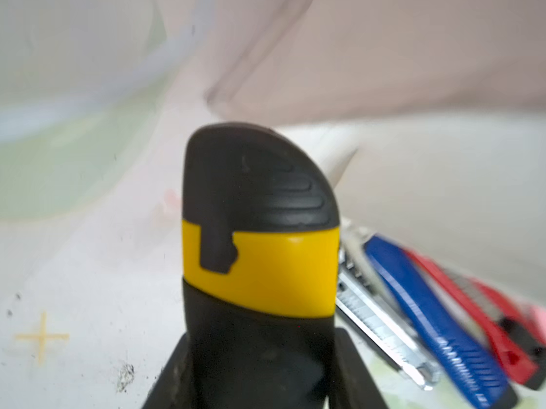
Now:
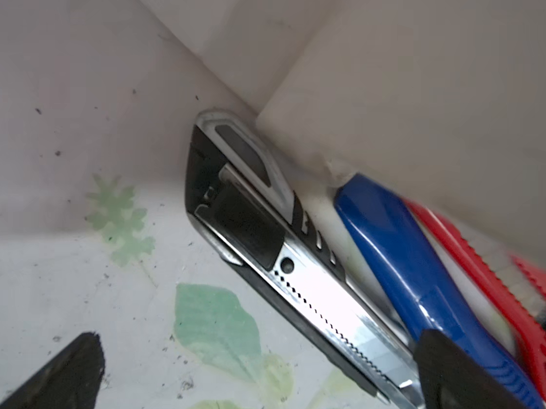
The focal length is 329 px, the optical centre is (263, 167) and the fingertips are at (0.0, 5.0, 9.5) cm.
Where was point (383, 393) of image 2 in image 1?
[405, 371]
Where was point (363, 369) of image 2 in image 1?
[391, 353]
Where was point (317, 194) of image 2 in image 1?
[354, 245]
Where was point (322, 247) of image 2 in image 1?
[360, 276]
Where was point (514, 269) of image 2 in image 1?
[474, 288]
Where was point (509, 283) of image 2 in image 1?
[472, 296]
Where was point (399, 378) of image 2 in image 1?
[413, 361]
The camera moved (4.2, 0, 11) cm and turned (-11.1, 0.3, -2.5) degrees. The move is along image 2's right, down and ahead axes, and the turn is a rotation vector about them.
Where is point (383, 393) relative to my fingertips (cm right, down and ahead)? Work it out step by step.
Same point in image 1: (405, 371)
Lens distortion: small
Corrected for the turn = (405, 371) rotated by (11.1, -0.3, 2.5) degrees = (383, 296)
Shift in y = 296 - 393 = -97 px
Pixels from centre = 296 - 167 = 129 px
Depth = (focal length · move down - pixels from centre · move ahead) / shift = (329 · 0 - 129 · 11) / (-97) = (0 - 1419) / (-97) = -1419 / (-97) = 14.6 cm
Right of the camera ≈ 5.4 cm
Down from the camera ≈ 9.4 cm
Offset = (right, down, depth) - fingertips = (5.4, 9.4, 14.6) - (0.0, 5.0, 9.5) = (5.4, 4.4, 5.1) cm
Between the fingers? no
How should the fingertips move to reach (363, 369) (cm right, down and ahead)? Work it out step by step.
Same point in image 1: (391, 353)
Lens distortion: small
Corrected for the turn = (391, 353) rotated by (11.1, -0.3, 2.5) degrees = (372, 281)
Shift in y = 281 - 369 = -88 px
Pixels from centre = 281 - 167 = 114 px
Depth = (focal length · move down - pixels from centre · move ahead) / shift = (329 · 0 - 114 · 11) / (-88) = (0 - 1254) / (-88) = -1254 / (-88) = 14.2 cm
Right of the camera ≈ 4.3 cm
Down from the camera ≈ 8.2 cm
Offset = (right, down, depth) - fingertips = (4.3, 8.2, 14.2) - (0.0, 5.0, 9.5) = (4.3, 3.2, 4.7) cm
Between the fingers? no
